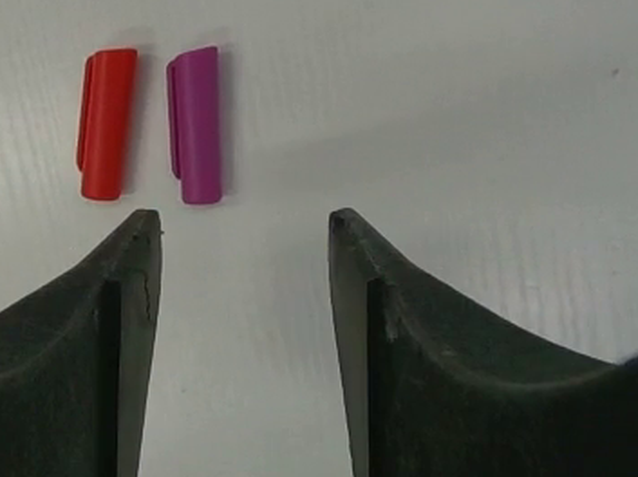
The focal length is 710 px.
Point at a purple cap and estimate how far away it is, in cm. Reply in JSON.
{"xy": [196, 123], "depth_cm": 18.7}
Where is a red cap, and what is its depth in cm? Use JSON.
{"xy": [107, 123], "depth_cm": 18.9}
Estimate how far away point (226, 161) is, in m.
0.197
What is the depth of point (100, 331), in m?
0.089
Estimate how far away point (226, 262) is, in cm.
20.0
